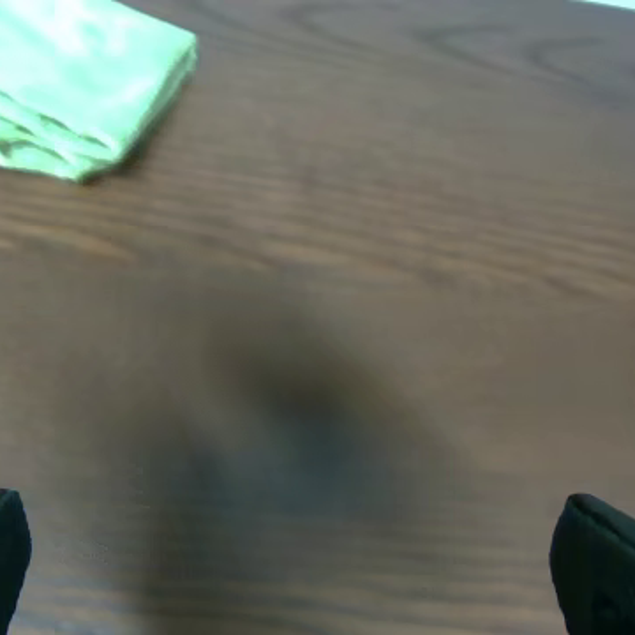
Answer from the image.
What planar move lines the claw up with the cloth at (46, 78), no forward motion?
left 0.129 meters / up 0.053 meters
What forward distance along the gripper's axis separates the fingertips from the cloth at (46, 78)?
about 0.261 meters
